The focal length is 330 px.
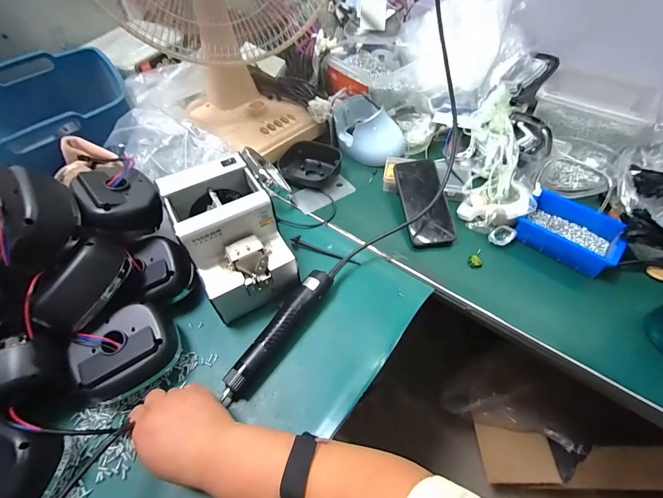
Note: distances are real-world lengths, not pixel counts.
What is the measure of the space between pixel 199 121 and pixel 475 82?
1.904 ft

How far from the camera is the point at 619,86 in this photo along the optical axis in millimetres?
674

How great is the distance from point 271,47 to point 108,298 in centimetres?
50.2

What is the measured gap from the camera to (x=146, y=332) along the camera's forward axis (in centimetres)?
40.4

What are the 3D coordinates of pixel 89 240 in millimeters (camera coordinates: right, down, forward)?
(-291, -10, 394)

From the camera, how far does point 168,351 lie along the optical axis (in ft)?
1.356

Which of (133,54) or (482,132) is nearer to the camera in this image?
(482,132)

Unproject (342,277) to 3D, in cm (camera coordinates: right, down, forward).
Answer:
(1.7, 4.6, 52.4)

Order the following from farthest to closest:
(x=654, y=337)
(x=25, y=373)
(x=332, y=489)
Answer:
(x=654, y=337)
(x=25, y=373)
(x=332, y=489)

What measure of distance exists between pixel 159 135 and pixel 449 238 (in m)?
0.501

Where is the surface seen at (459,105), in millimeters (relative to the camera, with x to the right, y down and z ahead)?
(278, -313, 713)

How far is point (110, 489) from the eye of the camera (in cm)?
36.7

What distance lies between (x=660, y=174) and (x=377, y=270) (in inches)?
22.65

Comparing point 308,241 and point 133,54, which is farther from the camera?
point 133,54

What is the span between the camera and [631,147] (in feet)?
2.021

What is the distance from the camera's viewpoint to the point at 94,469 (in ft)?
1.243

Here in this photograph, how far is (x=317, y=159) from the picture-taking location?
705 millimetres

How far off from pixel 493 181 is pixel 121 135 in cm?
64.6

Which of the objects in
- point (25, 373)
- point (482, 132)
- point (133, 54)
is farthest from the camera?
point (133, 54)

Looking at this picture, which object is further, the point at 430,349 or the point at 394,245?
the point at 430,349

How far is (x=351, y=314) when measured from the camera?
19.32 inches

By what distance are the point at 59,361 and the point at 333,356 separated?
349 millimetres

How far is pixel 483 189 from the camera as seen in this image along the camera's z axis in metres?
0.587
